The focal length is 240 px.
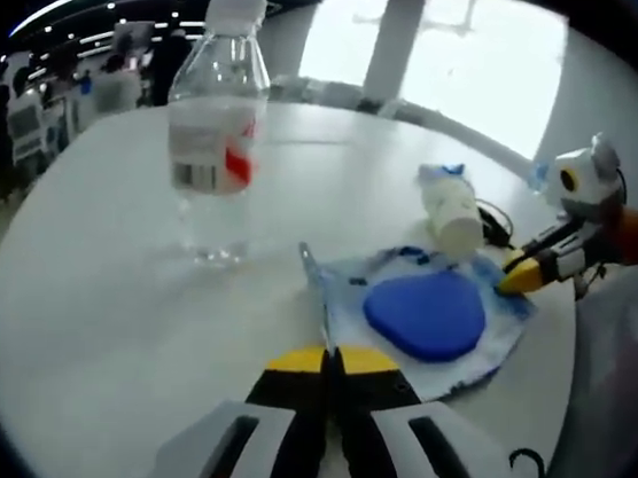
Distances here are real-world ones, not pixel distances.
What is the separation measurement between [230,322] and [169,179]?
8.49 inches

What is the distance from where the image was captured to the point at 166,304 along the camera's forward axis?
130mm

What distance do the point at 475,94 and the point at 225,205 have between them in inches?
108.16

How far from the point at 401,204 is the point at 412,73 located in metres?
2.921

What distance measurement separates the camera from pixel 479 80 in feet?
5.526

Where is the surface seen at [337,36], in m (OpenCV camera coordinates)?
(0.255, -3.255, 2.887)

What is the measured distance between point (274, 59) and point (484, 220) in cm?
561.3

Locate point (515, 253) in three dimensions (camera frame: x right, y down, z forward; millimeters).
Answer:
(209, 15, 196)

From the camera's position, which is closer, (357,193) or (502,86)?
(357,193)

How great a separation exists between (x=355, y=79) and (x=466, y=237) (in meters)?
3.603

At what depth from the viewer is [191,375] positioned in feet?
0.330

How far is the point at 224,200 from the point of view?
0.131 metres

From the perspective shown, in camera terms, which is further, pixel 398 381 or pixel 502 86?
pixel 502 86

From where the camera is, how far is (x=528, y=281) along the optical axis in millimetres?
158

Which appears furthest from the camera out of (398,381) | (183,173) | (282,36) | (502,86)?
(282,36)

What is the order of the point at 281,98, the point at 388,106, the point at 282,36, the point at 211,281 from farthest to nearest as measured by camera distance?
1. the point at 282,36
2. the point at 281,98
3. the point at 388,106
4. the point at 211,281

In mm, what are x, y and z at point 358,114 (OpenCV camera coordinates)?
(201, -656, 1145)

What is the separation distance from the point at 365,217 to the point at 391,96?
303.0 centimetres

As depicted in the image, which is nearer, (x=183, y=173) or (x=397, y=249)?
(x=183, y=173)

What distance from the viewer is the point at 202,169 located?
115 millimetres

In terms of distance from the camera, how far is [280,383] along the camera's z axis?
0.256 feet

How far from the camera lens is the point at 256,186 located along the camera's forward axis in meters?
0.275

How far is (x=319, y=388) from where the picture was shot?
76 millimetres
